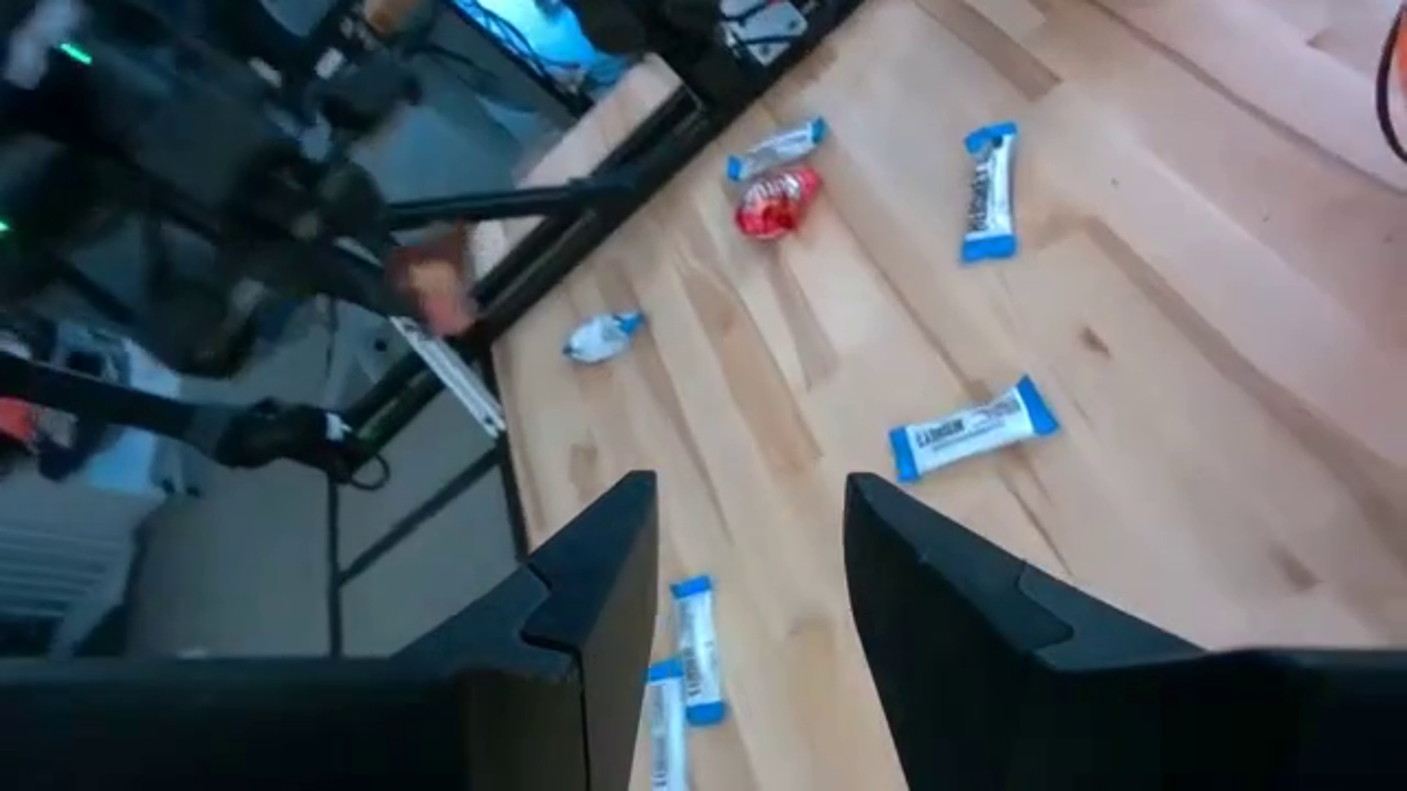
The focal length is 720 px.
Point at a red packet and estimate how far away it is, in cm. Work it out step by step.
Position in the image: (779, 196)
Endpoints: (755, 235), (796, 167)
Span in pixels = √((796 − 755)² + (235 − 167)²) = 79 px
Actual span ≈ 6.1 cm
Distance from the camera = focal length × actual span / span in pixels = 720 × 6.1 / 79 = 55.6 cm
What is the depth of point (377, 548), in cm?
225.7
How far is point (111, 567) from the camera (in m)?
3.57
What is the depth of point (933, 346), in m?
0.46
